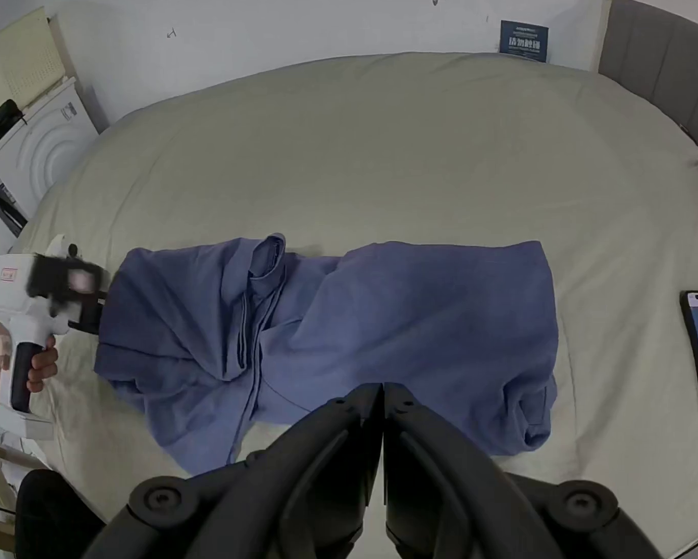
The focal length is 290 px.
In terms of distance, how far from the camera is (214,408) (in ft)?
0.662

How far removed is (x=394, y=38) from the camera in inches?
28.00

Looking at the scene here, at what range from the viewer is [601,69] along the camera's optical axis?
0.506 m

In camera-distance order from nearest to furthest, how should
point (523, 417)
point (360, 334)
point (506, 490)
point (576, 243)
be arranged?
point (506, 490)
point (523, 417)
point (360, 334)
point (576, 243)

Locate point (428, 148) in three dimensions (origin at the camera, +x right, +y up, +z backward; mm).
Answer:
(104, 173, -349)

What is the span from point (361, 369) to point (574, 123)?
51.8 cm

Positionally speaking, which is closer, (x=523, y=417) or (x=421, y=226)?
(x=523, y=417)

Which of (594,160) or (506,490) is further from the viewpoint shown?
(594,160)

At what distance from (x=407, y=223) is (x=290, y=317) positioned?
0.148 metres

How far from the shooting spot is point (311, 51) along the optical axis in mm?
779

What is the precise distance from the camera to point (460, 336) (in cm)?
18.1

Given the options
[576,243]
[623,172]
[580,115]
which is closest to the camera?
[576,243]

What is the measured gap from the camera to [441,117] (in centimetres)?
39.6

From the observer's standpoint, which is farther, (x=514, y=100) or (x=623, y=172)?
(x=514, y=100)

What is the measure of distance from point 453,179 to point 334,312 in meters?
0.218

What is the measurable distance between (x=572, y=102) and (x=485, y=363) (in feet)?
1.924

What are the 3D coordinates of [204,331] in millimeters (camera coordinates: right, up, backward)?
(-116, -43, -215)

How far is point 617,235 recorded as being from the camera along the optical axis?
22.1 centimetres

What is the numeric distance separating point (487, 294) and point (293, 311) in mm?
144

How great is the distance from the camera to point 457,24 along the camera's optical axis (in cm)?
63.1

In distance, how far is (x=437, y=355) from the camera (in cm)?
17.7

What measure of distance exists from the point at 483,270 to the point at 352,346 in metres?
0.108

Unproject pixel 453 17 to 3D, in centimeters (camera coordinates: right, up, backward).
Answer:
(30.5, 82.0, -61.4)
